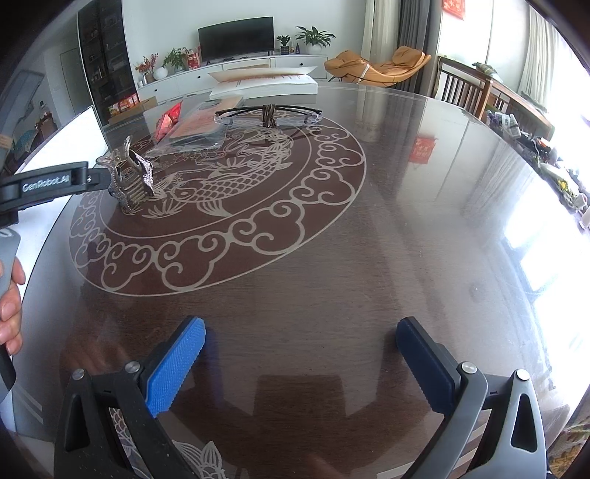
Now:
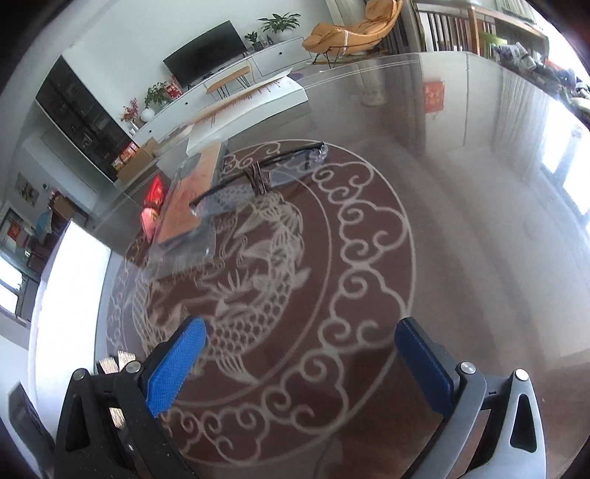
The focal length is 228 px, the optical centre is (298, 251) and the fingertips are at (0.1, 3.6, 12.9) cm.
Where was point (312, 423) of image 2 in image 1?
[270, 247]
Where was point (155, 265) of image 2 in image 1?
[162, 149]
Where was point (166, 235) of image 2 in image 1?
[179, 134]
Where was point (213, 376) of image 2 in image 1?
[188, 213]
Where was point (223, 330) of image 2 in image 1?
[211, 185]
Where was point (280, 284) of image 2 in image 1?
[267, 166]
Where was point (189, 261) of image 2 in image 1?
[196, 148]
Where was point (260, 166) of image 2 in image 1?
[275, 107]
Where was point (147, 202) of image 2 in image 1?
[167, 114]
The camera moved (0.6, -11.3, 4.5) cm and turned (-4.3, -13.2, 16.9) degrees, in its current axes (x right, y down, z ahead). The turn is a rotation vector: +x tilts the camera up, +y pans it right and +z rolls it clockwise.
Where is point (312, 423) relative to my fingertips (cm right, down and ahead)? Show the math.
In image 1: (270, 247)
Lens distortion: too large to triangulate
Estimated depth ≈ 10.3 cm
Right of the camera ≈ 0.8 cm
Down from the camera ≈ 9.9 cm
From the fingertips = (right, down, depth) − fingertips = (0.8, 9.9, 10.3) − (0.1, 3.6, 12.9) = (0.7, 6.3, -2.6) cm
Between the fingers? no
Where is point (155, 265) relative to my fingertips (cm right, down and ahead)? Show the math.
In image 1: (162, 149)
Lens distortion: too large to triangulate
Estimated depth ≈ 21.5 cm
Right of the camera ≈ -15.8 cm
Down from the camera ≈ 1.5 cm
From the fingertips = (right, down, depth) − fingertips = (-15.8, 1.5, 21.5) − (0.1, 3.6, 12.9) = (-15.9, -2.1, 8.6) cm
Between the fingers? no
